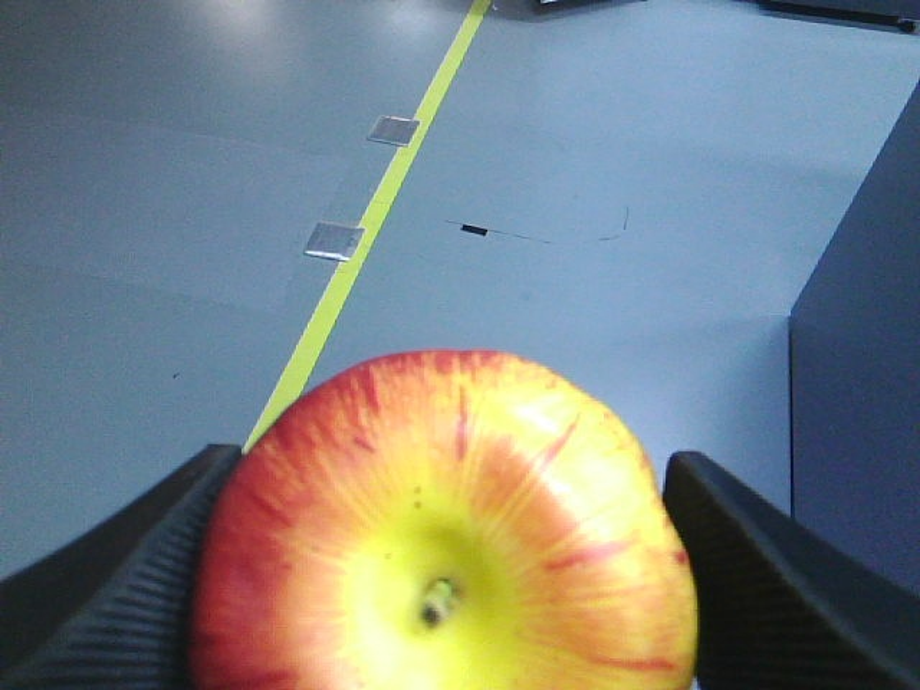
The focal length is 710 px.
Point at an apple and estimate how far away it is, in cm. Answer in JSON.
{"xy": [446, 523], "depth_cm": 9.9}
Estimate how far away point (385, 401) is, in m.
0.105
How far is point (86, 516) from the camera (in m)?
1.289
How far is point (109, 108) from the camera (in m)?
2.074
